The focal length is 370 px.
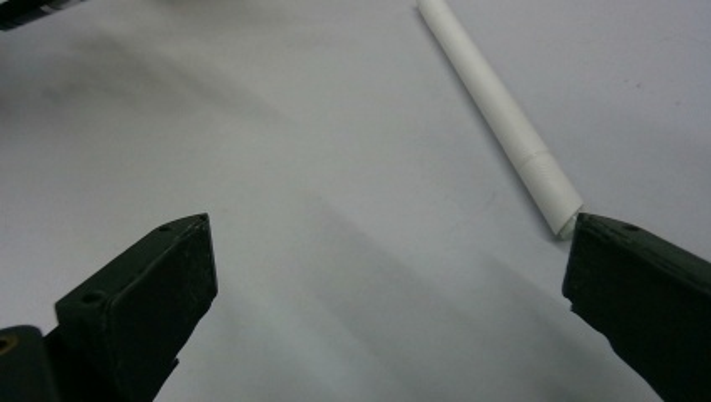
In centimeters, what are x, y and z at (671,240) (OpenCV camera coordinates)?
(10.3, 1.3, 11.8)

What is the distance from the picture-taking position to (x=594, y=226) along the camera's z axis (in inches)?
3.06

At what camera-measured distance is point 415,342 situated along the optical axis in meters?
0.115

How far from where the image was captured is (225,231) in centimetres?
14.7

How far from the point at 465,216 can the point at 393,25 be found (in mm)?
116

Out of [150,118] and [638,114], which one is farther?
[150,118]

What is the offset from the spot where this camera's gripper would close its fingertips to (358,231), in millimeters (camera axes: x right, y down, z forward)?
(-8, 5, 25)

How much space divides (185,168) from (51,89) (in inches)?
4.86

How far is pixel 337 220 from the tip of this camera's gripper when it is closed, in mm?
33

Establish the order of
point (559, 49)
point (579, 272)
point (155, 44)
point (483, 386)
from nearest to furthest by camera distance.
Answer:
point (579, 272) → point (483, 386) → point (559, 49) → point (155, 44)

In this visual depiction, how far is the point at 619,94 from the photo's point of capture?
5.85 inches

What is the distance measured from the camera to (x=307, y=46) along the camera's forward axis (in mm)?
195

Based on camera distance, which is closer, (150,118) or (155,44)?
(150,118)

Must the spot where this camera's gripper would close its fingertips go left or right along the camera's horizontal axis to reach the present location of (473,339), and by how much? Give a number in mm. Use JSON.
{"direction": "right", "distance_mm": 28}

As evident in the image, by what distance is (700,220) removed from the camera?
0.120 m

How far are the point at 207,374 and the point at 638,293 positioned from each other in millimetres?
122

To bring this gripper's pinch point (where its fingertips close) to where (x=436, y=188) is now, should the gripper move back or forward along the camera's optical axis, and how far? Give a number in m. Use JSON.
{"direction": "forward", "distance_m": 0.029}

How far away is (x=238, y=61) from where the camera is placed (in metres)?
0.198

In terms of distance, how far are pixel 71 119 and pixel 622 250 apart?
0.818 ft

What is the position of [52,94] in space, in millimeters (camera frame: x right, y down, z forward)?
(-176, -62, 211)

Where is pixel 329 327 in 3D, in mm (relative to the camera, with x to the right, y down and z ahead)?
(-8, 42, 122)

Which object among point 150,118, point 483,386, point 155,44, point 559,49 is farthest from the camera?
point 155,44

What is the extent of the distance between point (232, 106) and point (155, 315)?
0.458ft

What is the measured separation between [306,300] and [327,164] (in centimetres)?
5.7

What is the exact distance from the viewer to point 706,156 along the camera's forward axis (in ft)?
0.426

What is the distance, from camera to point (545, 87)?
0.156m

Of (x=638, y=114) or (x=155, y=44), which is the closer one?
(x=638, y=114)
